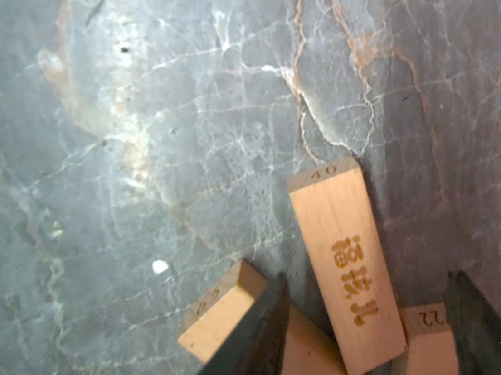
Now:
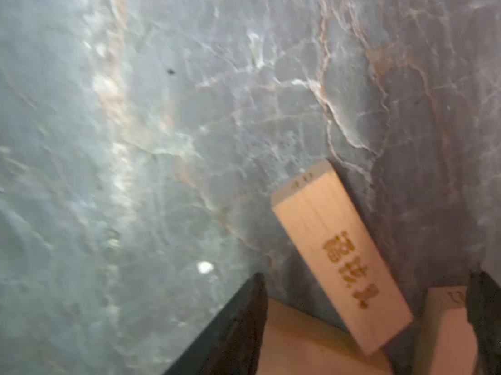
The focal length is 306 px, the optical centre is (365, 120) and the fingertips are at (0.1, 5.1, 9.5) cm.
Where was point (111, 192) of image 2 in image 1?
[56, 179]
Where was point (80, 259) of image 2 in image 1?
[20, 250]
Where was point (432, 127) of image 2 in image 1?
[421, 126]
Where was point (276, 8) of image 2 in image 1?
out of view
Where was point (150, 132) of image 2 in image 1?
[100, 115]
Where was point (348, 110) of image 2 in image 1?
[325, 102]
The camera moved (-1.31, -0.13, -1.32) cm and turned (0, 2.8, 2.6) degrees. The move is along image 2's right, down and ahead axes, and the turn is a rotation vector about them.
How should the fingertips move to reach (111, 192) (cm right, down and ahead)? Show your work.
Same point in image 1: (56, 179)
Lens distortion: small
With the camera's turn undone = (56, 179) rotated by (0, -2.8, -2.6) degrees = (27, 197)
Shift in x = 27 - 111 = -84 px
Pixels from centre = 27 - 365 = -338 px
Depth = (focal length × move right - pixels from centre × move ahead) / shift = (306 × (-1.31) - (-338) × (-1.32)) / (-84) = (-400.86 - 446.16) / (-84) = -847.02 / (-84) = 10.1 cm
Right of the camera ≈ -8.4 cm
Down from the camera ≈ 2.2 cm
Offset = (right, down, depth) - fingertips = (-8.4, 2.2, 10.1) - (0.1, 5.1, 9.5) = (-8.5, -2.9, 0.6) cm
Between the fingers? no
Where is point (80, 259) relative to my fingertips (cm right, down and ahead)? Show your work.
Same point in image 1: (20, 250)
Lens distortion: small
With the camera's turn undone = (20, 250) rotated by (0, -2.8, -2.6) degrees = (-9, 274)
Shift in x = -9 - 80 = -89 px
Pixels from centre = -9 - 365 = -374 px
Depth = (focal length × move right - pixels from centre × move ahead) / shift = (306 × (-1.31) - (-374) × (-1.32)) / (-89) = (-400.86 - 493.68) / (-89) = -894.54 / (-89) = 10.1 cm
Right of the camera ≈ -9.5 cm
Down from the camera ≈ 4.3 cm
Offset = (right, down, depth) - fingertips = (-9.5, 4.3, 10.1) - (0.1, 5.1, 9.5) = (-9.6, -0.8, 0.6) cm
Between the fingers? no
